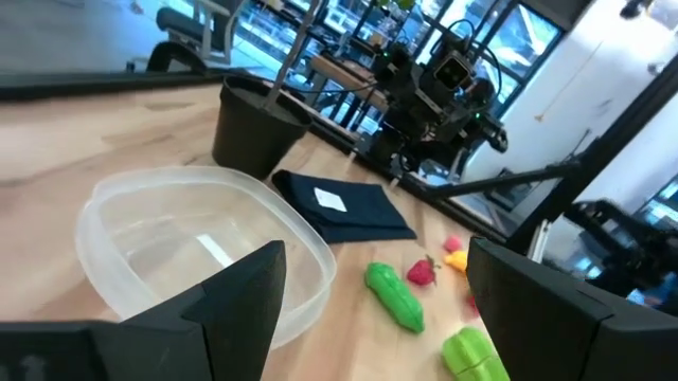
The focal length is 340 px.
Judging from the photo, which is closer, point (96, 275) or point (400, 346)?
point (96, 275)

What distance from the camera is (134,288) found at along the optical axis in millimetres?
188

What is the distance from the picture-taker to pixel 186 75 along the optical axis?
1.976 ft

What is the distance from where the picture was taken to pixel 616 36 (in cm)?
410.5

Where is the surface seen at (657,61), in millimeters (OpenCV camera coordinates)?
(3751, -1577, 4053)

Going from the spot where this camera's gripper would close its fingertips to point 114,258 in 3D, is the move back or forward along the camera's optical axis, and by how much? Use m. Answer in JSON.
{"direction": "forward", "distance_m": 0.082}

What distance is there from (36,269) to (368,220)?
1.233ft

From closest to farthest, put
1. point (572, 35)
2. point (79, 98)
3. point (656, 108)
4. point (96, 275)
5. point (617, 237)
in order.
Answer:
point (96, 275)
point (79, 98)
point (656, 108)
point (617, 237)
point (572, 35)

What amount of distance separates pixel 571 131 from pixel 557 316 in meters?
5.505

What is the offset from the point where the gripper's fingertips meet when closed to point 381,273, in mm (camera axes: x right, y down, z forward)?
(34, 70, 276)

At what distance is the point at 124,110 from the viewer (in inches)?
16.77

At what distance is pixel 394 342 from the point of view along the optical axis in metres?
0.339

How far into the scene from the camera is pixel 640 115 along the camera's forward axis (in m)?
0.635

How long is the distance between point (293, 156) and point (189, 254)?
1.063 ft

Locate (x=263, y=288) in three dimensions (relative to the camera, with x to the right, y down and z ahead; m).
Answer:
(-0.019, 0.023, 0.084)

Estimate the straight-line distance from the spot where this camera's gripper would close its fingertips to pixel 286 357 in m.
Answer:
0.193

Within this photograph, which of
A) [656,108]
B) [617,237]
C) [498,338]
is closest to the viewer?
[498,338]

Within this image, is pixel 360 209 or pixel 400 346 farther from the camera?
pixel 360 209

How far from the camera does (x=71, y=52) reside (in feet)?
7.698

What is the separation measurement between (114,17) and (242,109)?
4044 mm

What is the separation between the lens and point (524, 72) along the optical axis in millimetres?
4539

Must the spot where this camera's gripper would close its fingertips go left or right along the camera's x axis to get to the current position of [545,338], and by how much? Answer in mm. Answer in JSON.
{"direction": "right", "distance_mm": 31}

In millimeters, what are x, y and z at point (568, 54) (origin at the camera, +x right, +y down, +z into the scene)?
(2873, -1777, 4318)

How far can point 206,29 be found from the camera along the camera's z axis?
2674 mm

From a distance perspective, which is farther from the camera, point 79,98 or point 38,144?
point 79,98

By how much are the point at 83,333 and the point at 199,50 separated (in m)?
3.013

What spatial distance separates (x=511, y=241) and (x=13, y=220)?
815 mm
